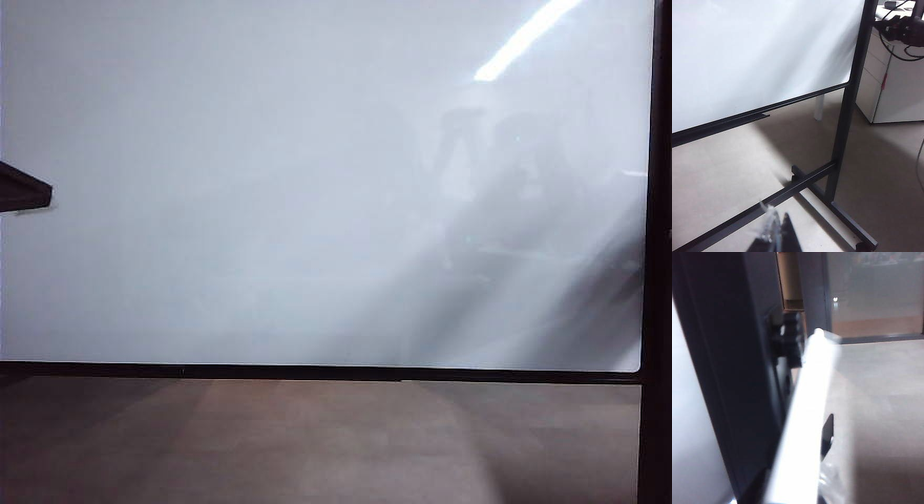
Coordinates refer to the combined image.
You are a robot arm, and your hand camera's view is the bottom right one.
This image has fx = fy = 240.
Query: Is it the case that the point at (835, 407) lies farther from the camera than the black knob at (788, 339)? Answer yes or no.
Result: yes
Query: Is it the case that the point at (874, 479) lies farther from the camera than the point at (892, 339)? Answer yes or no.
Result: no
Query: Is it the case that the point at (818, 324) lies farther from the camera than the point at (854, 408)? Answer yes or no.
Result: yes
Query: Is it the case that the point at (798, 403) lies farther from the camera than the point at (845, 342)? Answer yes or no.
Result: no
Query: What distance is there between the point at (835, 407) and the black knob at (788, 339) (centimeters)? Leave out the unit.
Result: 169
